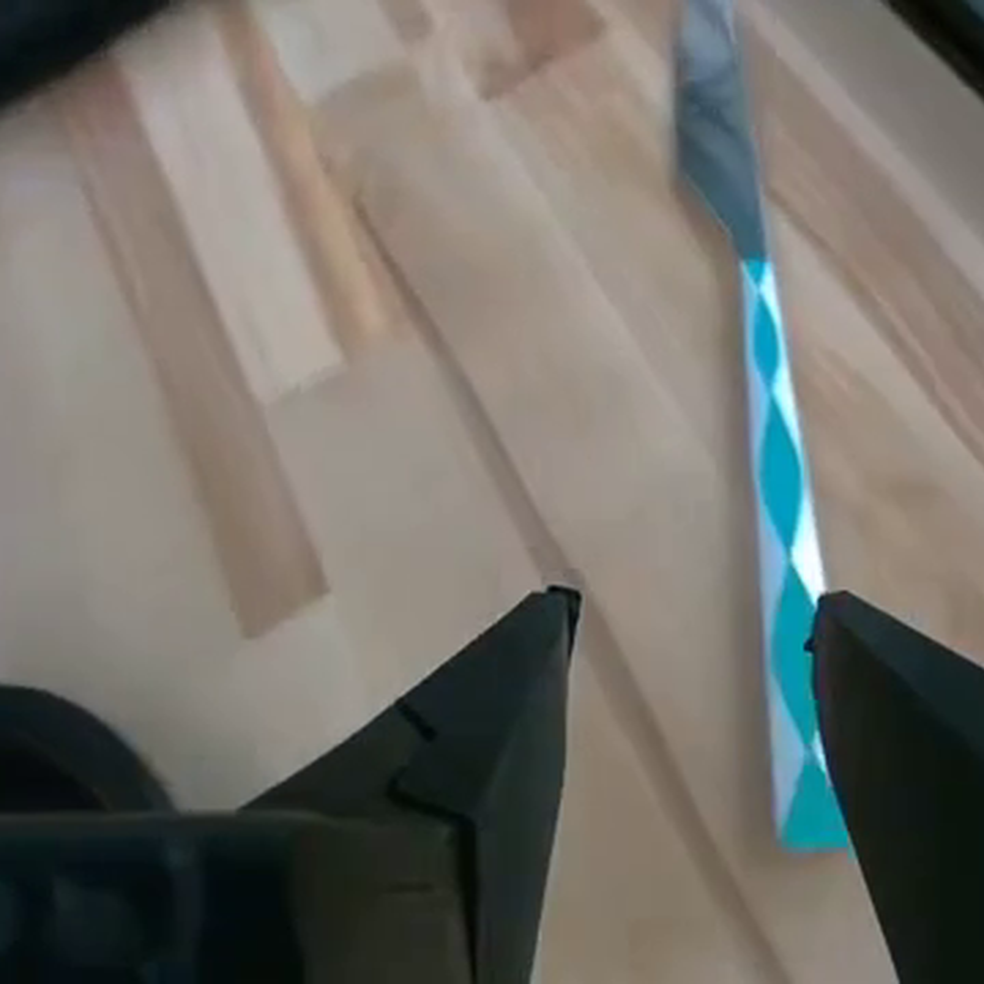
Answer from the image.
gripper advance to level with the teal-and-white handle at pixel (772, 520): 6.5 centimetres.
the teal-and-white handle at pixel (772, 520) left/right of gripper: Right.
